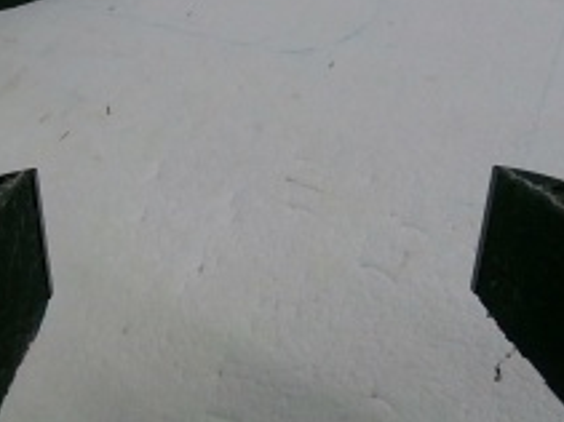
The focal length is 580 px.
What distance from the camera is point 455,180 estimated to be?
0.615 ft

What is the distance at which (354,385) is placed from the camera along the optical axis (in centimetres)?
14.0

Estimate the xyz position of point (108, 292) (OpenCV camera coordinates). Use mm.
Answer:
(-49, 23, 158)

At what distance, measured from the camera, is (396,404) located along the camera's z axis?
0.14 m

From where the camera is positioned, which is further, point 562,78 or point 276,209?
point 562,78

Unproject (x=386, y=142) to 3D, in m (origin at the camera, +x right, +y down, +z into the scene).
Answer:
(0.034, -0.022, 0.200)

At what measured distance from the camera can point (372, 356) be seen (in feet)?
0.48

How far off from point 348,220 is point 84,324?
0.08 metres

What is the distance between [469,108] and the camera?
0.21m

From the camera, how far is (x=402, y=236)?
0.17 metres

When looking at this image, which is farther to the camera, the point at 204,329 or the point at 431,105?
the point at 431,105

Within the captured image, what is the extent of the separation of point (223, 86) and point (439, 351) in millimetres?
126

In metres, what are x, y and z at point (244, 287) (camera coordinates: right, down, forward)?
(-0.011, 0.021, 0.160)

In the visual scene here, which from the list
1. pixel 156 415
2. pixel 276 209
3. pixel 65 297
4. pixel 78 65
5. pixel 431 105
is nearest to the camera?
pixel 156 415

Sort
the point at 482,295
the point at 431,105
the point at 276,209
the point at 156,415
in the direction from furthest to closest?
the point at 431,105 > the point at 276,209 > the point at 156,415 > the point at 482,295

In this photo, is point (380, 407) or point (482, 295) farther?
point (380, 407)

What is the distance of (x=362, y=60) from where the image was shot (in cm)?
23.1

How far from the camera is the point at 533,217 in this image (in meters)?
0.10

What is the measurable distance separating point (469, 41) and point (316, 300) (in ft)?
0.45

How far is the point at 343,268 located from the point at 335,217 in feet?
0.06

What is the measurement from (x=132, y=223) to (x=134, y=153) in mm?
32

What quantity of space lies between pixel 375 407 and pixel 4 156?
0.15 metres

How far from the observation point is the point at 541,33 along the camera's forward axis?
0.24m
